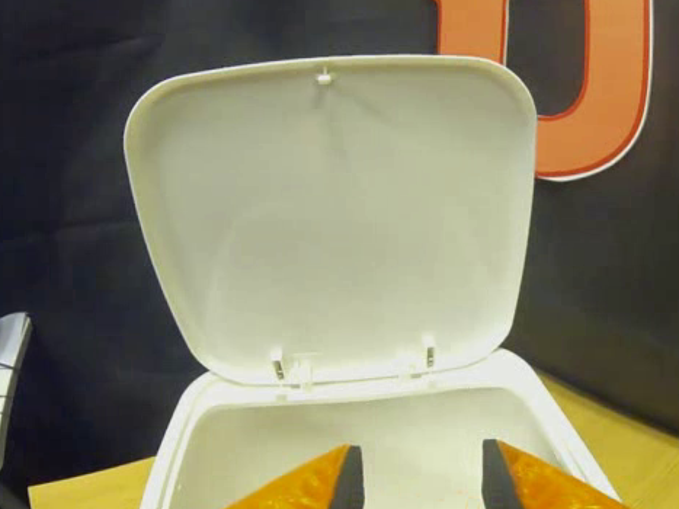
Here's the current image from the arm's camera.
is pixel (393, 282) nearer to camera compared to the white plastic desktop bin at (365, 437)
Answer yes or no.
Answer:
yes
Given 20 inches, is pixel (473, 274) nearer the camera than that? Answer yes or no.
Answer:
yes
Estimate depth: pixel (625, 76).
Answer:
31.7 centimeters
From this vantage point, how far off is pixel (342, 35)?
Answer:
58.4 centimeters
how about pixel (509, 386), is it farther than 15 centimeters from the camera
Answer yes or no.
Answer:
yes
